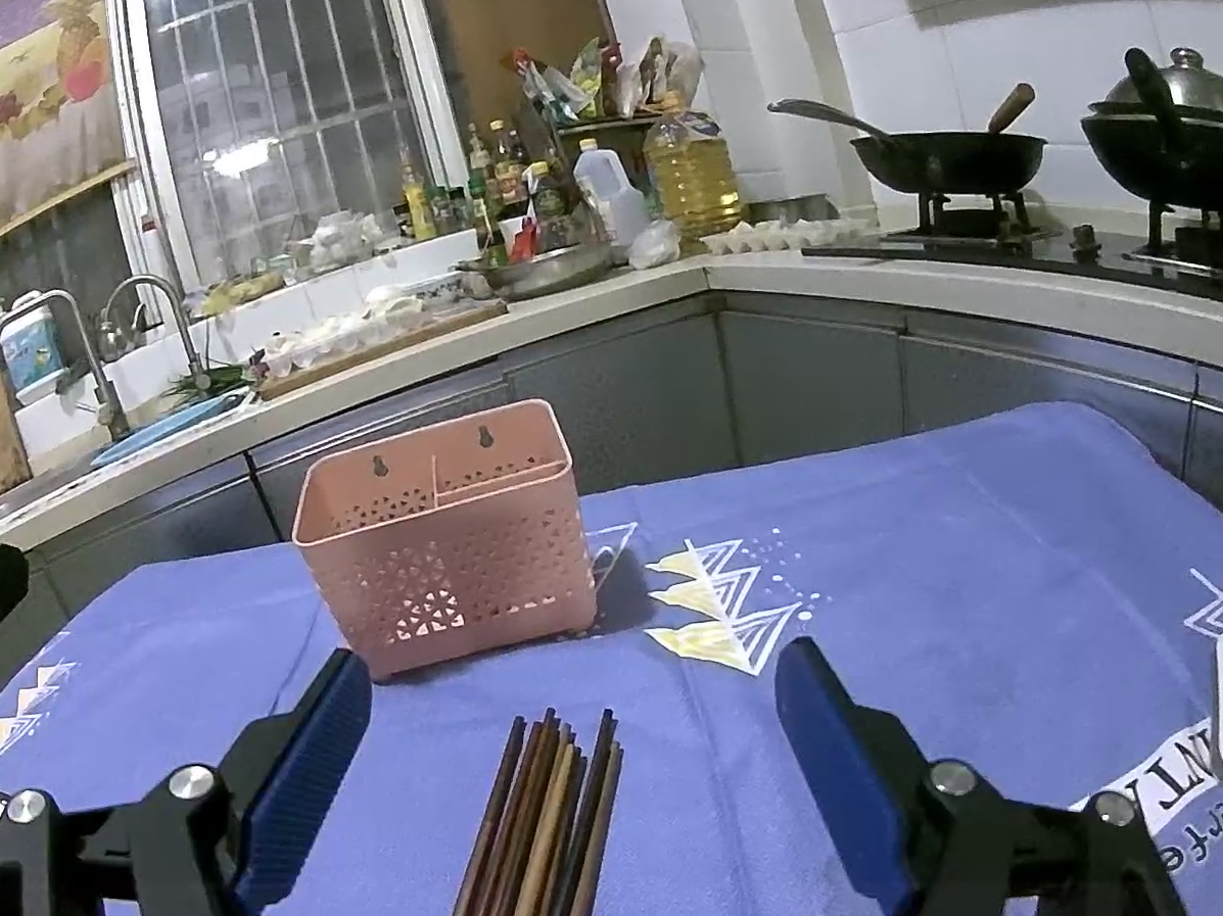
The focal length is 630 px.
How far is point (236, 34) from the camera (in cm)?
112.1
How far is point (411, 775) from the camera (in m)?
0.30
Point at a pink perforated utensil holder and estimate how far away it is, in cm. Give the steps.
Position in the image: (447, 558)
Opposite edges: (312, 580), (581, 509)
Apparent span = sqrt((581 - 312)^2 + (580 - 509)^2) = 278 px
Physical span: about 16.0 cm
Depth = focal length * physical span / apparent span = 630 * 16.0 / 278 = 36.3 cm
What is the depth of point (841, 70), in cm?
102.7
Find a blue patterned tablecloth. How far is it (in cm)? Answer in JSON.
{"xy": [925, 573], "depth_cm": 34.3}
